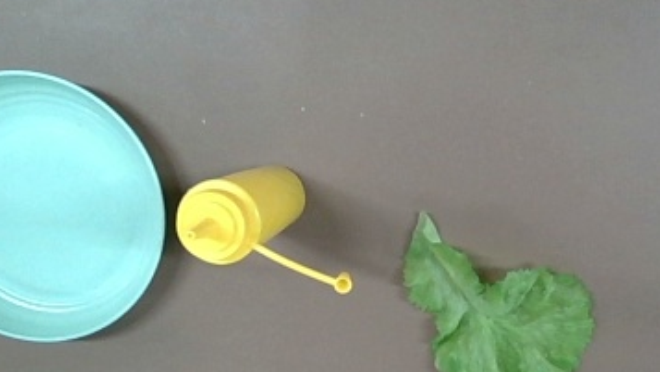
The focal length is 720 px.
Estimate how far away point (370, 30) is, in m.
0.509
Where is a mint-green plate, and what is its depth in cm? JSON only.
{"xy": [26, 189], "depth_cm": 53.4}
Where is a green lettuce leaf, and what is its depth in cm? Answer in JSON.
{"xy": [513, 341], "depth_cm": 54.1}
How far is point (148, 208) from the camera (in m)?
0.529
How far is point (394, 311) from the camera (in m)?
0.551
